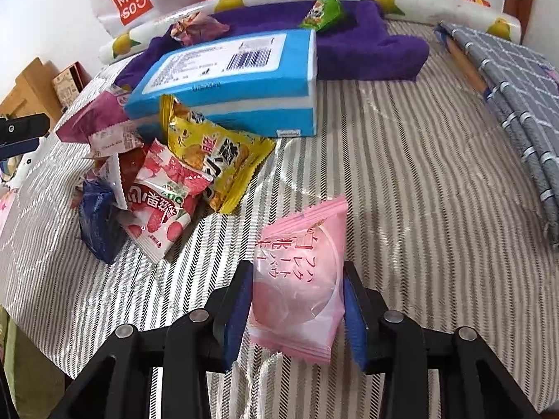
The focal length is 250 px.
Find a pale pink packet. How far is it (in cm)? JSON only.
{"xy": [296, 312], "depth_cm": 9.8}
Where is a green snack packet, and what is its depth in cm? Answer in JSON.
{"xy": [326, 12], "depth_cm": 27.0}
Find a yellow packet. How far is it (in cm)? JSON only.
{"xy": [229, 155], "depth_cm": 16.0}
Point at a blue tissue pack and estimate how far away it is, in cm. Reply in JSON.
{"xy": [255, 83], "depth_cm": 15.0}
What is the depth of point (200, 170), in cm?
15.2
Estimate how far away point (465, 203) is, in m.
0.15
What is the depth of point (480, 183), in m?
0.15
